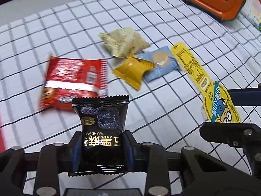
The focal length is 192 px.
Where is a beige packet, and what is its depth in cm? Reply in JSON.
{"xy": [125, 42], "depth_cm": 31.9}
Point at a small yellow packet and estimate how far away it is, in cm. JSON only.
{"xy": [132, 70], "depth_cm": 31.2}
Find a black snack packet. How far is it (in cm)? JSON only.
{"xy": [100, 124], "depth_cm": 15.0}
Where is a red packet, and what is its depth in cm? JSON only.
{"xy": [74, 86], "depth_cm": 28.1}
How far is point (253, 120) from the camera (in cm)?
28.8
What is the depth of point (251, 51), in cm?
39.3
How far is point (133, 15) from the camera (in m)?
0.430
